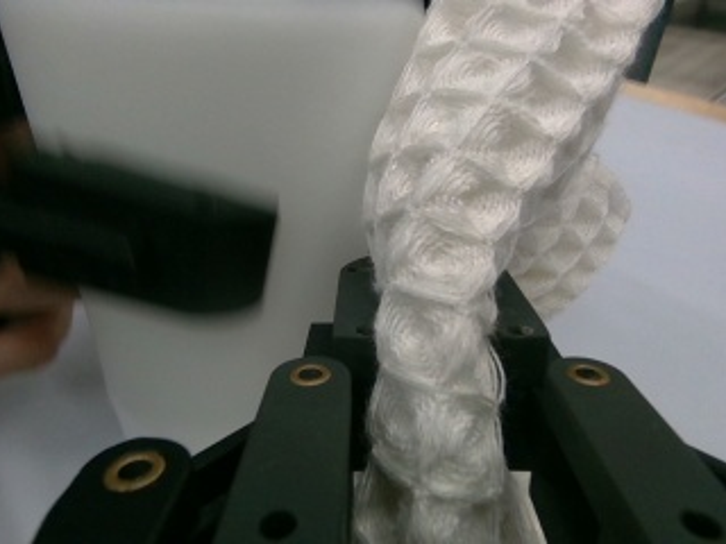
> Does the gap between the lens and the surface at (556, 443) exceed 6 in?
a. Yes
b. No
b
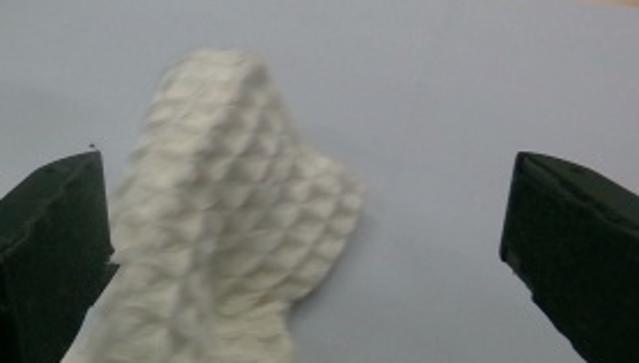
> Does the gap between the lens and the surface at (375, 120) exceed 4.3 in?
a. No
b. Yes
b
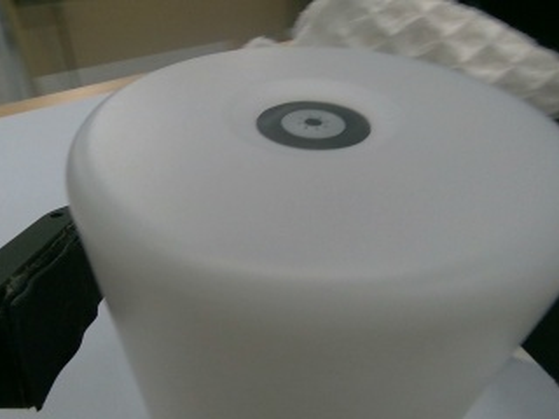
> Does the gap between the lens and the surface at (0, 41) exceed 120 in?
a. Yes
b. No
b
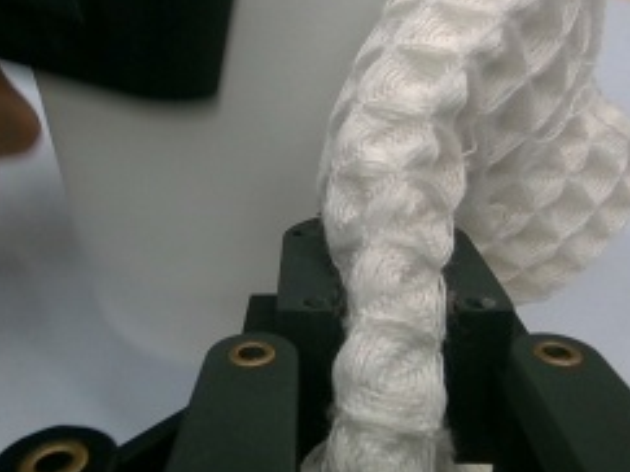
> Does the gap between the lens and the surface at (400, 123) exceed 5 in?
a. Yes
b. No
b
